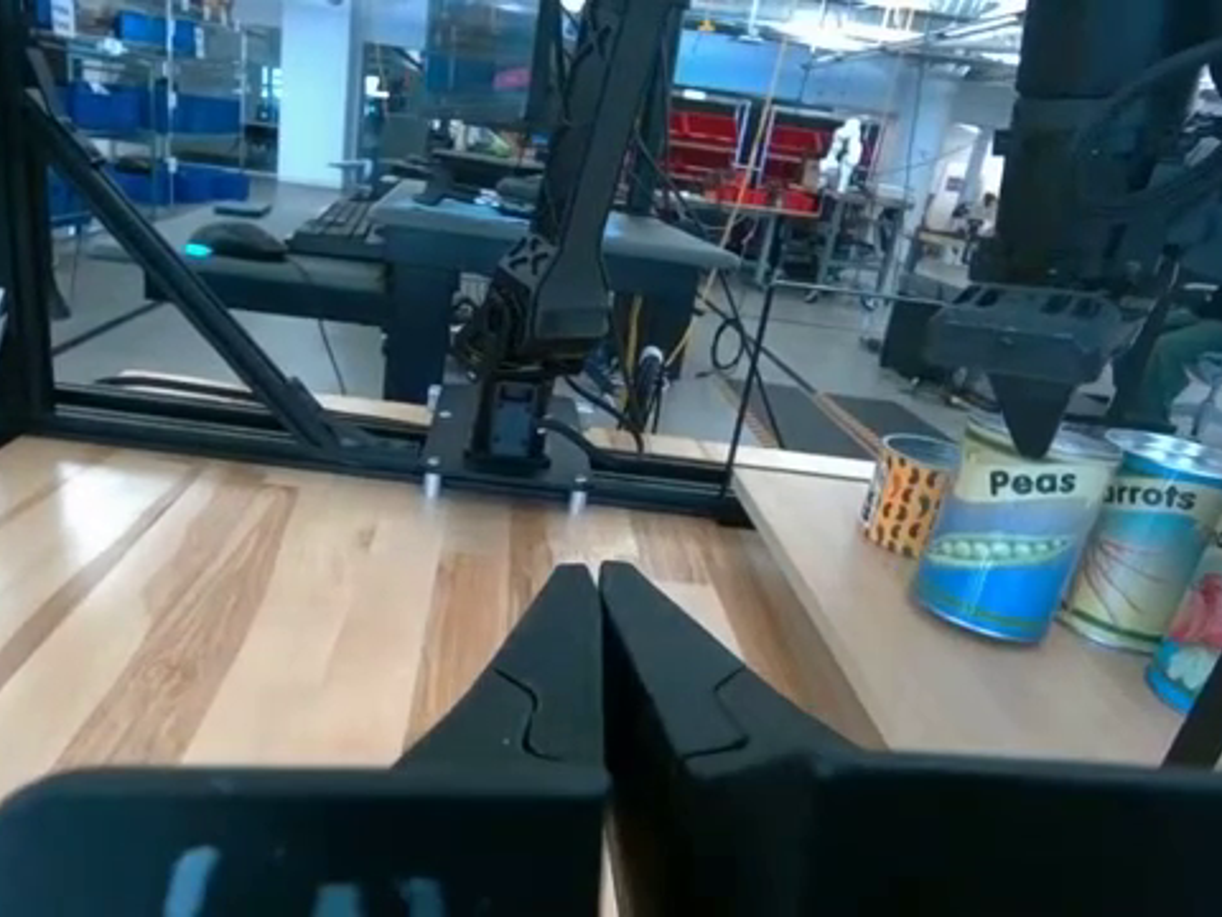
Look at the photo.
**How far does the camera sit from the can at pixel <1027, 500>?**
40.0 centimeters.

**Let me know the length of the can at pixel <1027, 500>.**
9.1 centimeters.

